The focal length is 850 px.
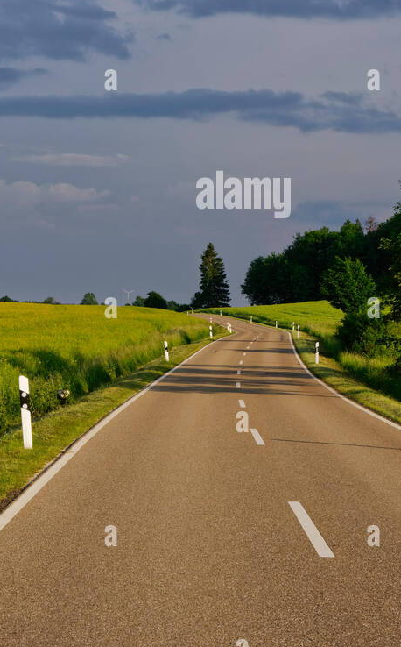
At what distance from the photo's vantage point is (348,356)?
3813cm

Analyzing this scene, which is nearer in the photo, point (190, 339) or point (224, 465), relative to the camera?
point (224, 465)

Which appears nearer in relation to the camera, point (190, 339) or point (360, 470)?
point (360, 470)

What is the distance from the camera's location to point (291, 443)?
46.8 ft

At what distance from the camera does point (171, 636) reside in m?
5.54

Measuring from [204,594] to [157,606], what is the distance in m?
0.41

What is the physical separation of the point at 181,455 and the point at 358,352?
94.8 feet

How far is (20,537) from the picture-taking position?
8213 millimetres

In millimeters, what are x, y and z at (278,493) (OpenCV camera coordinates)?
(917, 1953, 10126)

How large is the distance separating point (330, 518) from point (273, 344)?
47837 millimetres

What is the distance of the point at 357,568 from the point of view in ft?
23.0

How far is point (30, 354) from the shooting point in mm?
26402

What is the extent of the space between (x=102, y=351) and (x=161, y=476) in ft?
74.2

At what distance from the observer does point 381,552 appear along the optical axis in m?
7.50

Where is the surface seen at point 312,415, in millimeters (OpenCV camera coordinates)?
(2419, 1963, 18638)

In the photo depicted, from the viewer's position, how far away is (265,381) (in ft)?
92.2

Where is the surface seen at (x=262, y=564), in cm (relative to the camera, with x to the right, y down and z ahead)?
(51, 194, 715)

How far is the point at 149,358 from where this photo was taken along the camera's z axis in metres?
38.6

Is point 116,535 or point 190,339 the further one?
point 190,339

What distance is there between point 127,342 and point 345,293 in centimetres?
1114

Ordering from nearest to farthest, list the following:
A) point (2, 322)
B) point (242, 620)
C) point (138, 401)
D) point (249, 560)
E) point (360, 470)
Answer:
point (242, 620), point (249, 560), point (360, 470), point (138, 401), point (2, 322)

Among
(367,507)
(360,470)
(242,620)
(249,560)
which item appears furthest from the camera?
(360,470)

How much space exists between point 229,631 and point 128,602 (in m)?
0.92
